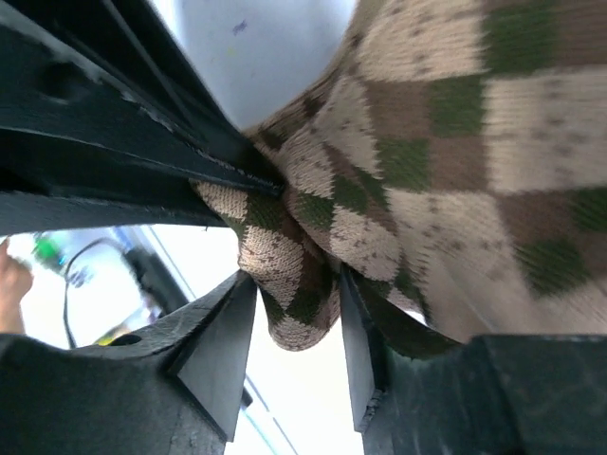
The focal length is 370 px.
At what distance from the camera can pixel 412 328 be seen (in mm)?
84

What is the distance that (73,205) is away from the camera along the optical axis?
0.090m

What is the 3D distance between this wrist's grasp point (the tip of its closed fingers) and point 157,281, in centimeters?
23.7

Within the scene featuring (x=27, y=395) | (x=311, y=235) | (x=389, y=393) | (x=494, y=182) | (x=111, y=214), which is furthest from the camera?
(x=311, y=235)

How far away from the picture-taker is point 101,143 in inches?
3.12

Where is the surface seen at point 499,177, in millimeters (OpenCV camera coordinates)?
(40, -10, 78)

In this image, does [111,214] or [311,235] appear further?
[311,235]

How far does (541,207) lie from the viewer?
76 mm

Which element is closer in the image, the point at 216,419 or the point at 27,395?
the point at 27,395

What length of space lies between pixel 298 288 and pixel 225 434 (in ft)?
0.171

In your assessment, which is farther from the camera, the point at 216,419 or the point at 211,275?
the point at 211,275

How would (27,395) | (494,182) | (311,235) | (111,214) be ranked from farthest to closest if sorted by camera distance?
(311,235)
(111,214)
(494,182)
(27,395)

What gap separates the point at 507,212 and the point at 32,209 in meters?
0.107

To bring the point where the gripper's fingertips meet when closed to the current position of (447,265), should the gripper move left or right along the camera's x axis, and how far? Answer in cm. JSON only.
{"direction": "right", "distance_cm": 4.1}

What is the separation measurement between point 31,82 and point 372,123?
0.067 m

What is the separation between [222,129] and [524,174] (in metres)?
0.081

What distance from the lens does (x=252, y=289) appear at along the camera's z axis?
137 millimetres

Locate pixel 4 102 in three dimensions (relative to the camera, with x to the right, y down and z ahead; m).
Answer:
(-0.052, -0.021, 0.063)

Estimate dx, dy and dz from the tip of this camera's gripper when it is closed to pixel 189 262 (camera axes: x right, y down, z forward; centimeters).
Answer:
(-8.7, 0.9, 13.1)

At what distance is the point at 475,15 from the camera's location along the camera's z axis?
65 mm

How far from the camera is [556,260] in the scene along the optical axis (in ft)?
0.259

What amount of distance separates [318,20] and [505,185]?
2.56 inches

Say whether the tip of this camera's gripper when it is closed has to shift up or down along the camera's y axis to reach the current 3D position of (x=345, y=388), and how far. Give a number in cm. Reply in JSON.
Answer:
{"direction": "down", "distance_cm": 8.2}

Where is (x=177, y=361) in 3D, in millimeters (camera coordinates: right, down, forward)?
(-24, 24, 66)

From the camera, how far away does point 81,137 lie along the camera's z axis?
7.5 centimetres

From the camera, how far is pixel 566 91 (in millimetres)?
65

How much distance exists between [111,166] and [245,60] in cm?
5.7
